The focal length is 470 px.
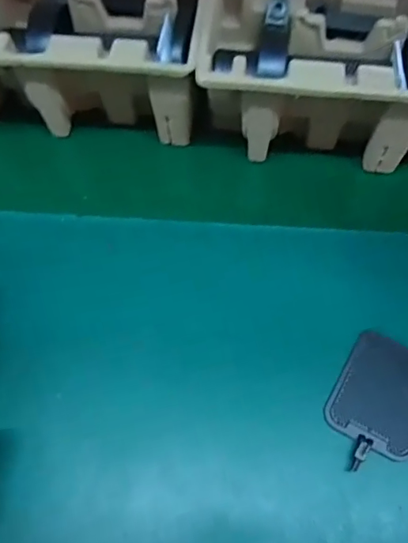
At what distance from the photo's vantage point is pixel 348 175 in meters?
0.550

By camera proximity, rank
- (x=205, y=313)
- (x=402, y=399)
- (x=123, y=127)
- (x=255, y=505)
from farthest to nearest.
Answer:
(x=123, y=127) > (x=205, y=313) > (x=402, y=399) > (x=255, y=505)

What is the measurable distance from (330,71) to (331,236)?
14.7 centimetres

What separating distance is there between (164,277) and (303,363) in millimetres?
158

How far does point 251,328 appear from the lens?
0.444 metres

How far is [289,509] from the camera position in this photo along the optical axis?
35.6 centimetres

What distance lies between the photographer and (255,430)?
39.3cm

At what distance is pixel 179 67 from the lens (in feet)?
1.505

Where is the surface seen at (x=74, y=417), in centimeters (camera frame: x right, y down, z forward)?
(-11.2, 12.8, 39.5)

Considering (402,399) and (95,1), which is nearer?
(402,399)

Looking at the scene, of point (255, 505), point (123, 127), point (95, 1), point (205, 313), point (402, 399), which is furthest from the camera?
point (123, 127)

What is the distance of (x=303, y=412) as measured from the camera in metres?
0.396

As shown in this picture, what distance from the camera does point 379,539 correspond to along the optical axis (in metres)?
0.339

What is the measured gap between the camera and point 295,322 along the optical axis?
448 mm

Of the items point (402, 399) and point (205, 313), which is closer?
point (402, 399)

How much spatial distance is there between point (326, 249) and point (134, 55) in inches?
10.05

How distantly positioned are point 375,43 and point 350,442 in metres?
0.381

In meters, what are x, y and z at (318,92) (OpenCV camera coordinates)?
(0.102, -0.156, 0.444)

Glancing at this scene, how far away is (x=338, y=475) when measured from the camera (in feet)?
1.185

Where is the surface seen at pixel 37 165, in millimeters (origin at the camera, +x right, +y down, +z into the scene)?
(-206, -127, 607)

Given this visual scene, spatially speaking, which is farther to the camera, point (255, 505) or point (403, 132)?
point (403, 132)

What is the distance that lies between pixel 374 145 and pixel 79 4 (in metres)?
0.329

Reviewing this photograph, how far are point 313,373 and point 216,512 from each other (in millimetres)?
148
